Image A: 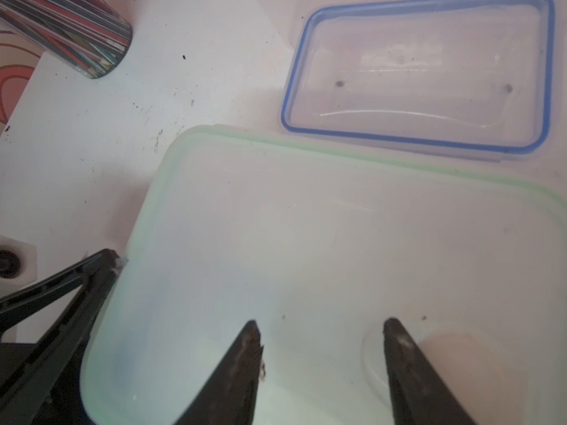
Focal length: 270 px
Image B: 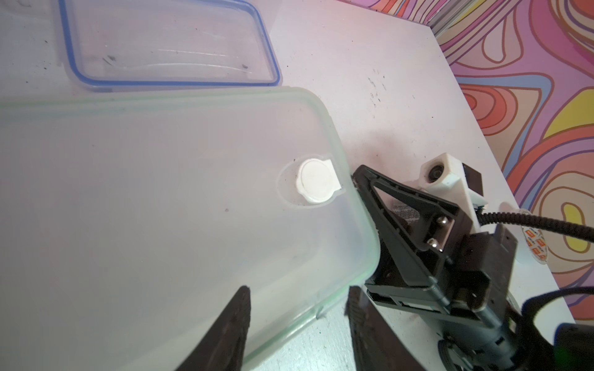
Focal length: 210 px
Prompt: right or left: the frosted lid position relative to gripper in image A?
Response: right

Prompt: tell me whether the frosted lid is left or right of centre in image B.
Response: left

